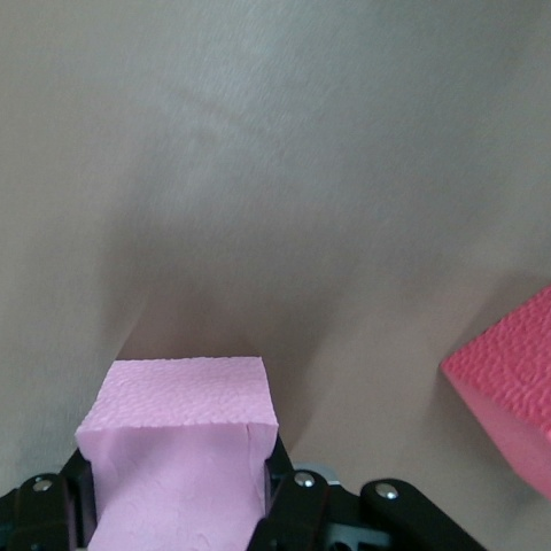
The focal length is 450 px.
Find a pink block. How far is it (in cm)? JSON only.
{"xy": [177, 436], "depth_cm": 12.5}
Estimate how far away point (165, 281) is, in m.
0.178
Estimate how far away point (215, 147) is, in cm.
17.1
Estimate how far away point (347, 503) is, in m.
0.111
